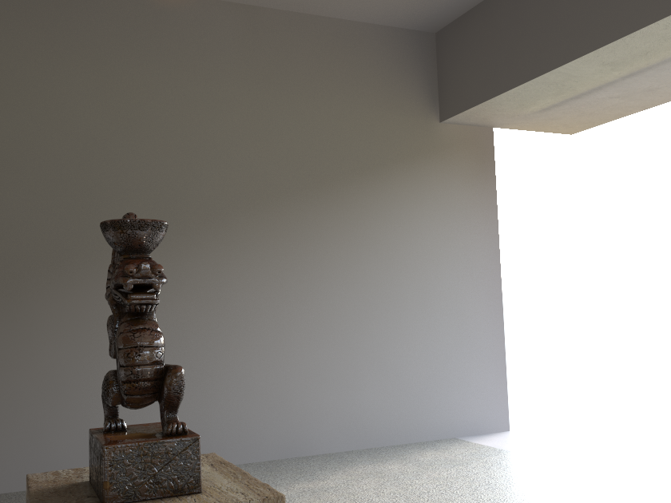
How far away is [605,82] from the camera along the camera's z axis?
4.52m

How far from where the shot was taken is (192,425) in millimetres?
4312

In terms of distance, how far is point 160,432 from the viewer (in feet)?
3.07

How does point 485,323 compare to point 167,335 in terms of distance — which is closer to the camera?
point 167,335

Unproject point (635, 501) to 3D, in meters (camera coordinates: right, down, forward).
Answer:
(1.39, 1.16, 3.31)

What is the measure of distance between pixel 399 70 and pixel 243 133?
133 centimetres

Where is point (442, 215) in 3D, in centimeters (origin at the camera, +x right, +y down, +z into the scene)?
(78, -27, 524)

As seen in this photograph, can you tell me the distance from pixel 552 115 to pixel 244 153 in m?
2.29

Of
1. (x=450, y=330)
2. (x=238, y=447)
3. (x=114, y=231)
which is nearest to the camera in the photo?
(x=114, y=231)

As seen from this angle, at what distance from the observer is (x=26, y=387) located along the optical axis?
3.94 meters

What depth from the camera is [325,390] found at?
471 cm

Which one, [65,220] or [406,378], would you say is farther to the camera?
[406,378]

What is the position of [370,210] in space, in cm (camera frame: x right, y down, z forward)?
(24, -29, 499)

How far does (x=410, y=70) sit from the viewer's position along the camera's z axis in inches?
207

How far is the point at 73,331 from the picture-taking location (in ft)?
13.4

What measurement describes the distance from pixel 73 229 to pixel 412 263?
7.60 ft

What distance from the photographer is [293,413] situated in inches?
181

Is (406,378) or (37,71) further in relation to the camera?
(406,378)

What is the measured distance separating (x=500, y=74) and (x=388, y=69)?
862 millimetres

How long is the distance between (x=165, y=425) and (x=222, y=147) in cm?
380

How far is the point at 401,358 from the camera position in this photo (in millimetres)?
4981

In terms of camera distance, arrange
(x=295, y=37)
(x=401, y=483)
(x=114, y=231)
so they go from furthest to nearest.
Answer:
(x=295, y=37), (x=401, y=483), (x=114, y=231)

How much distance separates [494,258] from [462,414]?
1.20 meters
